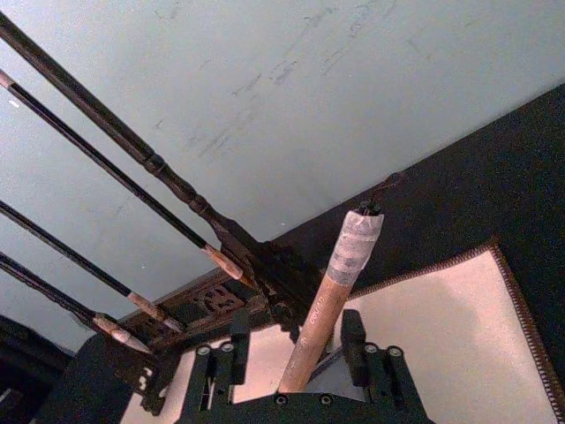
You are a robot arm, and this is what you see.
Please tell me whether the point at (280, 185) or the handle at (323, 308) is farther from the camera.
the point at (280, 185)
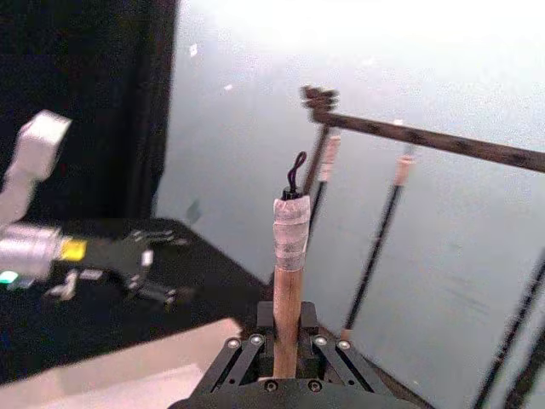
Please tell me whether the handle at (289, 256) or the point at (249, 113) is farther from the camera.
the point at (249, 113)
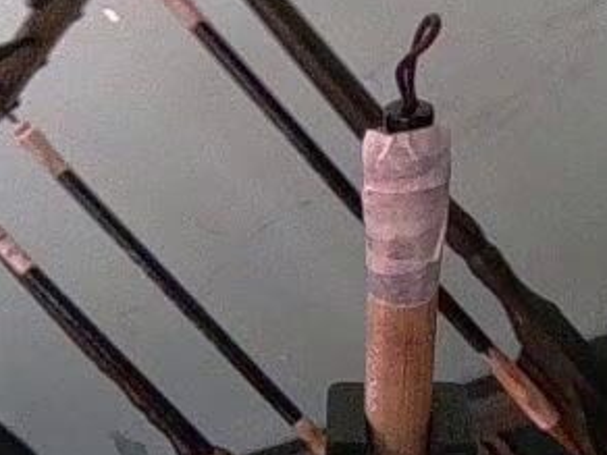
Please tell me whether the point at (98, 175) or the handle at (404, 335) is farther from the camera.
the point at (98, 175)
